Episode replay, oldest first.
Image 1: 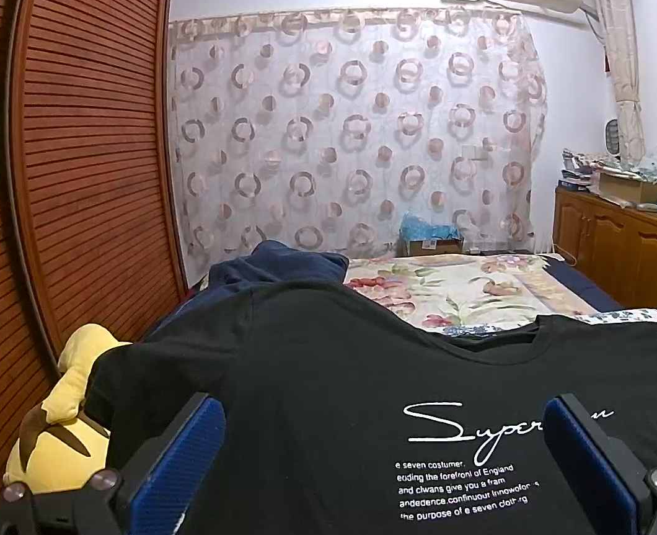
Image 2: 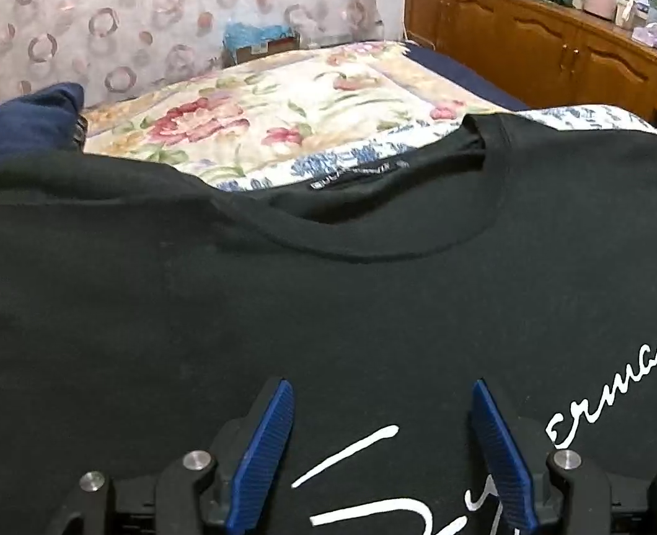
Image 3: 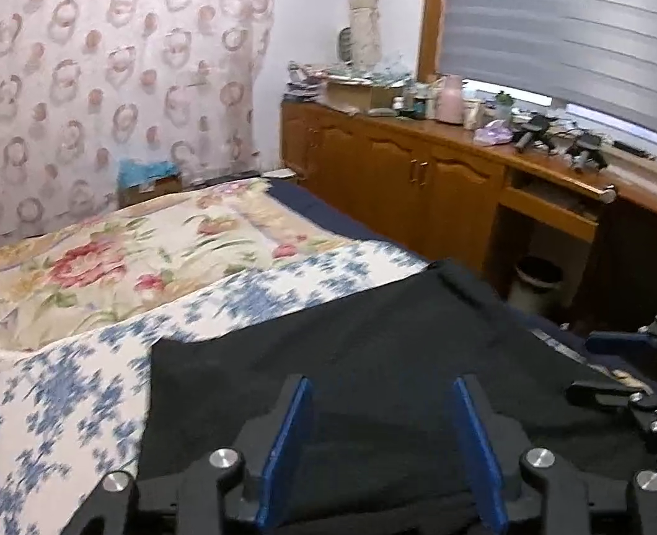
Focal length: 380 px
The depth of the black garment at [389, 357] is 0.33 m.
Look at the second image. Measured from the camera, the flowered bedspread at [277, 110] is 0.89 m away.
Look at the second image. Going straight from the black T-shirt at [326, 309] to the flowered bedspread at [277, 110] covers 0.86 m.
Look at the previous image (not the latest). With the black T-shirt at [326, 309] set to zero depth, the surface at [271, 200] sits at 0.04 m.
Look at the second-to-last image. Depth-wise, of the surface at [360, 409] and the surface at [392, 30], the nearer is the surface at [360, 409].
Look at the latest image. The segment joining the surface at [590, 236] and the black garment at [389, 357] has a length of 1.05 m.
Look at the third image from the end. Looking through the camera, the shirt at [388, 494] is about 0.22 m away.
